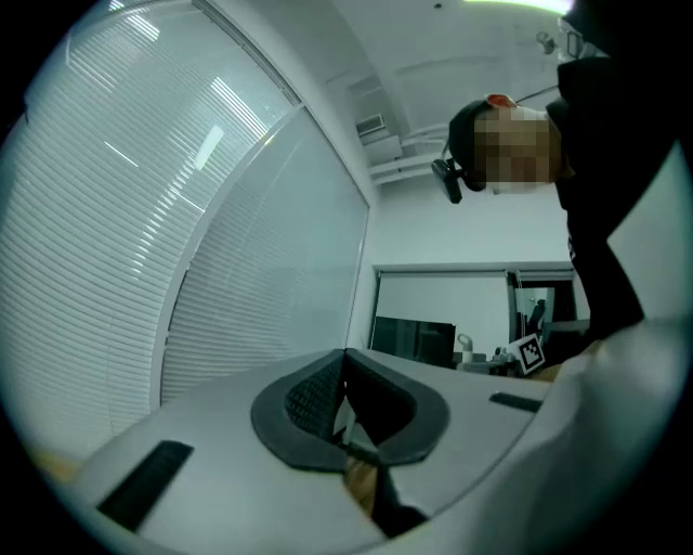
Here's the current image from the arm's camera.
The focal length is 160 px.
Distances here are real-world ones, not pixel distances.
distance the point at x=302, y=330 and the point at x=237, y=234 -> 592mm
Less than 2000mm from the camera: is that where the point at x=302, y=330 is? -> yes
The point at x=376, y=302 nearer to the lens than the point at x=310, y=127? -> no
Give me the depth of the point at x=237, y=234. -> 570mm
Distance from camera: which is greater, the point at x=479, y=292 or the point at x=413, y=142? -> the point at x=413, y=142
